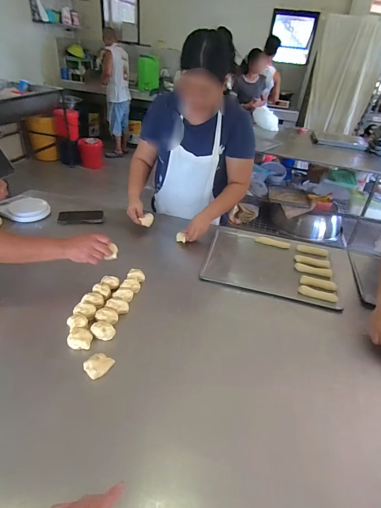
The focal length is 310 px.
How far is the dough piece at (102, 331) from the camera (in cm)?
75.2
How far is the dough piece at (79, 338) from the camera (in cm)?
72.6
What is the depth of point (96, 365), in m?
0.662
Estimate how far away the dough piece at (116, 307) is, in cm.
82.3
